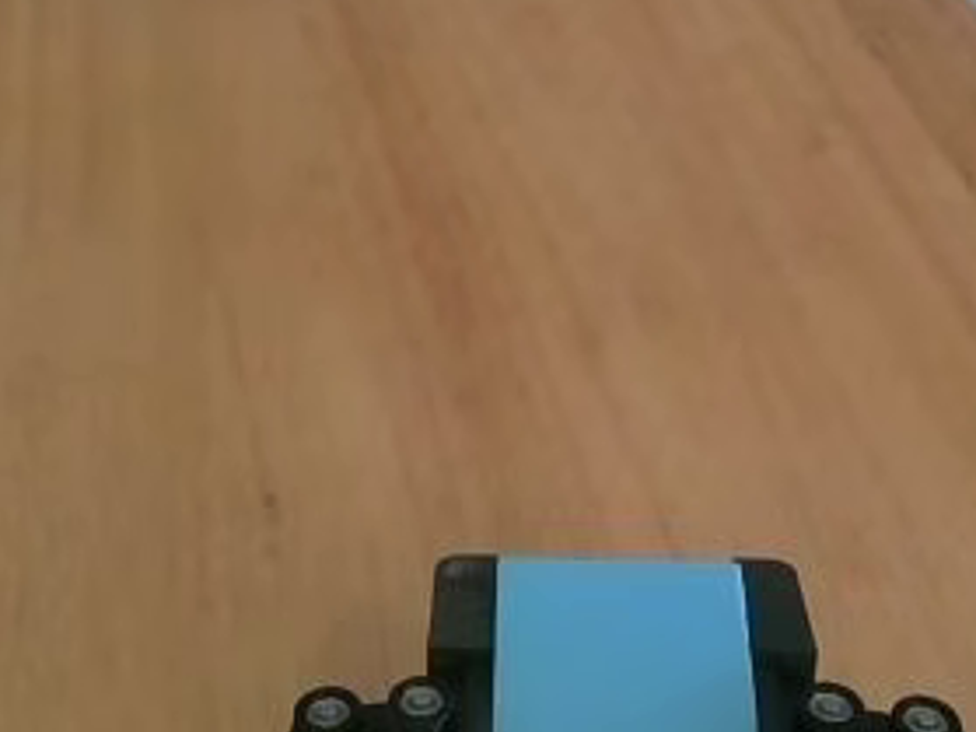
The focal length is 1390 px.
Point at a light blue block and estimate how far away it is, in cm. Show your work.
Position in the image: (624, 656)
Edges: (494, 712), (753, 712)
Span in pixels = 753 - 494 = 259 px
True span ~ 2.7 cm
Depth = focal length * true span / span in pixels = 1390 * 2.7 / 259 = 14.5 cm
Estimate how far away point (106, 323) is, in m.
0.227
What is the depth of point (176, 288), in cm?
23.4
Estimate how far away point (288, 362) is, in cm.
22.5
